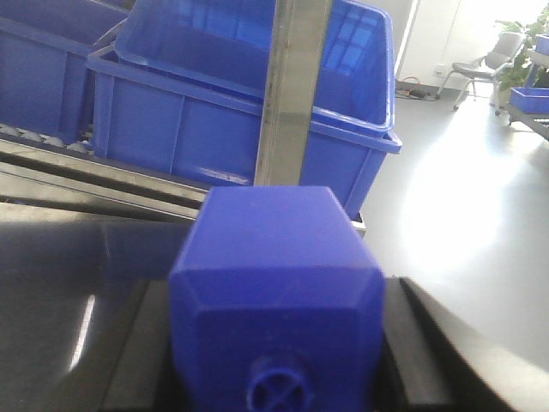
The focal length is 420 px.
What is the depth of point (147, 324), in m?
0.09
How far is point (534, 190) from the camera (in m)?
3.04
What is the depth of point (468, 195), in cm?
282.1
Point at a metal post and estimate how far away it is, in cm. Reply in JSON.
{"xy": [300, 26], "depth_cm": 49.5}
